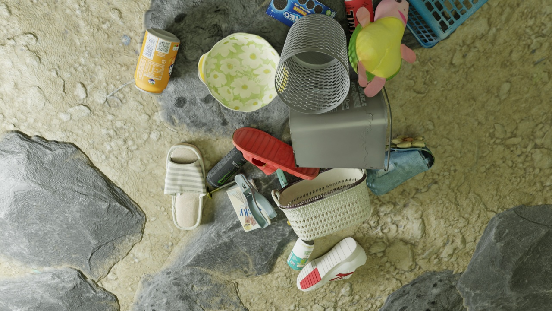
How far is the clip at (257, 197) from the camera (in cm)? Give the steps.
Edges: (236, 174), (269, 224)
Actual span across the view ~ 16.5 cm
Apparent span = sqrt((269 - 236)**2 + (224 - 174)**2) = 60 px
Focal length ~ 400 px
Depth = focal length * actual span / apparent span = 400 * 16.5 / 60 = 110.0 cm
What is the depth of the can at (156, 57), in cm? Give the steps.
Edges: (164, 30), (147, 92)
Actual span across the view ~ 15.3 cm
Apparent span = sqrt((164 - 147)**2 + (92 - 30)**2) = 64 px
Depth = focal length * actual span / apparent span = 400 * 15.3 / 64 = 95.6 cm
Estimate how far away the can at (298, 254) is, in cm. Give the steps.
Edges: (308, 240), (293, 269)
Actual span across the view ~ 9.8 cm
Apparent span = sqrt((308 - 293)**2 + (269 - 240)**2) = 33 px
Depth = focal length * actual span / apparent span = 400 * 9.8 / 33 = 118.8 cm
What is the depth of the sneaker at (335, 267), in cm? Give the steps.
Edges: (300, 289), (362, 247)
Actual span across the view ~ 23.4 cm
Apparent span = sqrt((362 - 300)**2 + (289 - 247)**2) = 75 px
Depth = focal length * actual span / apparent span = 400 * 23.4 / 75 = 124.8 cm
